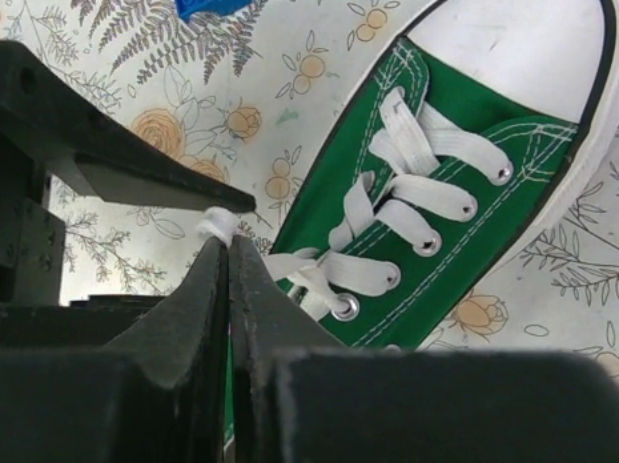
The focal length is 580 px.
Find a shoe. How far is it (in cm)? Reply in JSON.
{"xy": [465, 148], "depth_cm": 19.2}
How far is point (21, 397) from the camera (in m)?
0.032
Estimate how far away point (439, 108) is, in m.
0.208
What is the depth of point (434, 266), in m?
0.196
